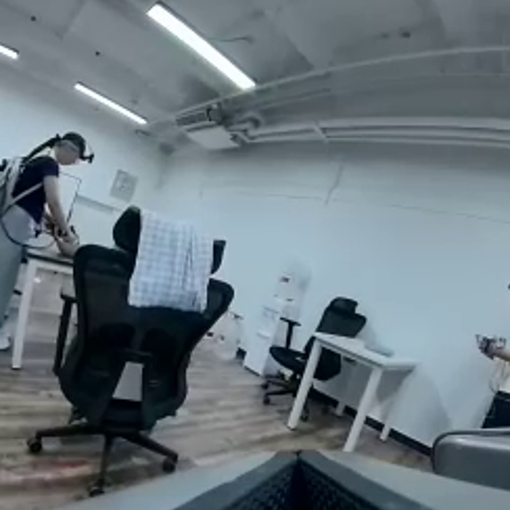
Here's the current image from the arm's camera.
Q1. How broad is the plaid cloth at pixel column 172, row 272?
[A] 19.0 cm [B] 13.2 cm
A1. [A]

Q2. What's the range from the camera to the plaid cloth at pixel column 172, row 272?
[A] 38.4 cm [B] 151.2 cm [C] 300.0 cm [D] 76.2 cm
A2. [D]

